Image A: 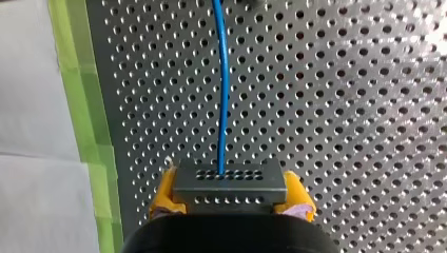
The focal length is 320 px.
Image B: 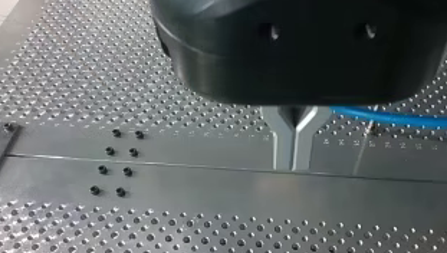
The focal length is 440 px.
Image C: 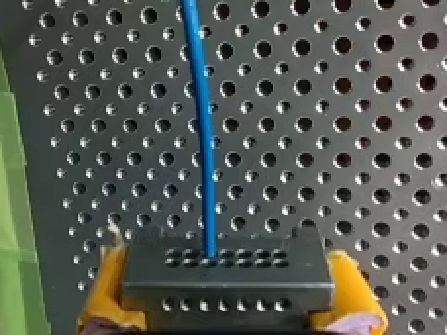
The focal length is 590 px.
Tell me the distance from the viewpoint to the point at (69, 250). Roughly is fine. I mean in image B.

Around 483 mm.

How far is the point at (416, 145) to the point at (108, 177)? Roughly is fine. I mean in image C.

Around 177 mm.

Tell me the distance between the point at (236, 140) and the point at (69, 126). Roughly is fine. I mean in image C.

Around 103 mm.

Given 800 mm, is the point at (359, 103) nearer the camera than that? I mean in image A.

Yes.

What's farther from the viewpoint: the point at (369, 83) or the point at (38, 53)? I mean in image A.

The point at (38, 53).

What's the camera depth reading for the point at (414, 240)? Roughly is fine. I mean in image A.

Around 358 mm.

